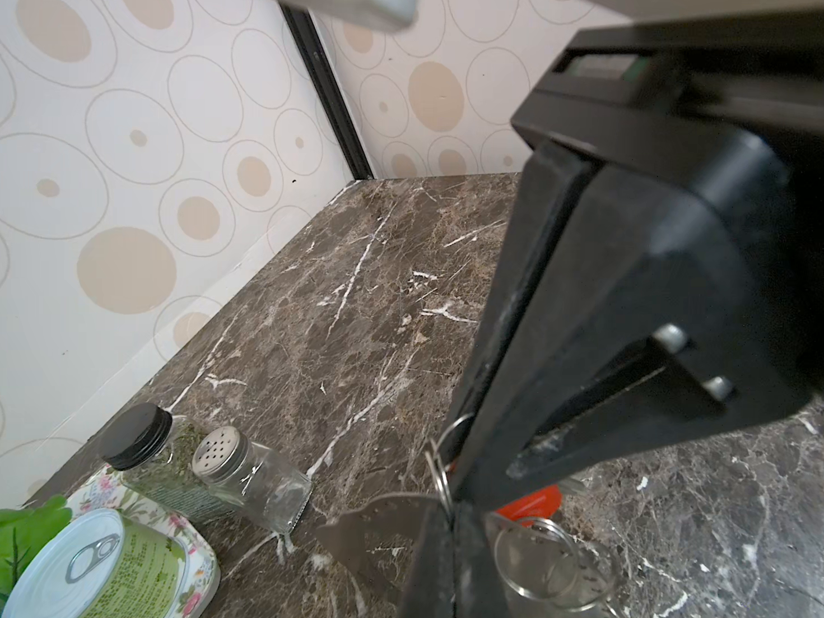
Measured from the camera, the can at pixel (94, 593) is 0.23 meters away.
Measured sideways from the fingers, the position of the can at pixel (94, 593) is 0.22 meters left.
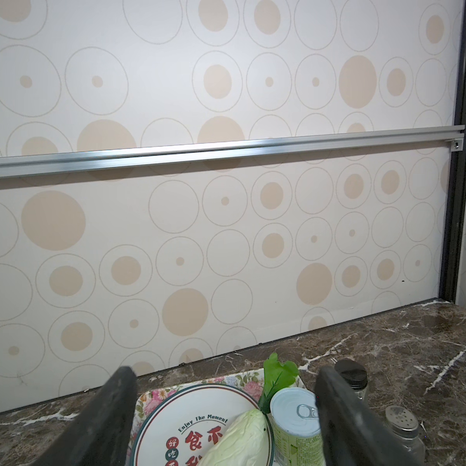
Measured from the camera, the white plate at pixel (196, 414) is 0.43 meters away.
Measured sideways from the fingers, the position of the white plate at pixel (196, 414) is 0.04 meters left.
